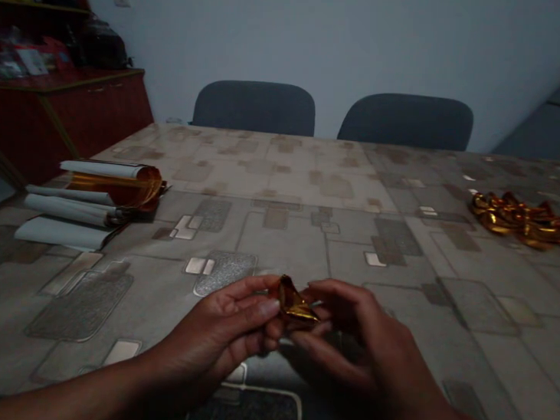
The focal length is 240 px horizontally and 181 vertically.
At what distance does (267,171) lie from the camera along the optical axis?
0.524 metres

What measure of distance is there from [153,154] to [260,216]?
1.126 ft

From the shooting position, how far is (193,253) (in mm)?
336

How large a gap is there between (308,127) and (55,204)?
713 millimetres

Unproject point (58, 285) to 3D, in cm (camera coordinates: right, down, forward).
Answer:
(-25.0, 11.2, 27.9)

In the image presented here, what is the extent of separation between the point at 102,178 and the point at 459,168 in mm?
810

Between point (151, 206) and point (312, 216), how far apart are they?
264 millimetres

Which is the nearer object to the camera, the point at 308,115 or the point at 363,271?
the point at 363,271

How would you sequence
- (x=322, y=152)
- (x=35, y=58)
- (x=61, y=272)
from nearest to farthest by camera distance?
(x=61, y=272) → (x=322, y=152) → (x=35, y=58)

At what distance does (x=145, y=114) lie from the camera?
156.6 cm

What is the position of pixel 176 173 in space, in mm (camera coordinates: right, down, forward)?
(-217, -103, 484)

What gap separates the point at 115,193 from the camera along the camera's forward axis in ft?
1.235

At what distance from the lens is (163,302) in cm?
28.2

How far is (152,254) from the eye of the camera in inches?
12.80

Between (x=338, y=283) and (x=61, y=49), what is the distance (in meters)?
1.944

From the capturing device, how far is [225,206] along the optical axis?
16.42 inches

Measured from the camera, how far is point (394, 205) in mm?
481

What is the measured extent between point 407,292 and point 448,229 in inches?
7.69

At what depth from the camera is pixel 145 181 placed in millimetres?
388

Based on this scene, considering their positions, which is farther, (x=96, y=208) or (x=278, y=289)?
(x=96, y=208)

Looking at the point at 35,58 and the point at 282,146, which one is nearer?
the point at 282,146

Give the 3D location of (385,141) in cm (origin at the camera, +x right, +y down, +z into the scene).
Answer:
(33.1, -28.9, 74.6)

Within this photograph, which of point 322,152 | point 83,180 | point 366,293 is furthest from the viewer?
point 322,152
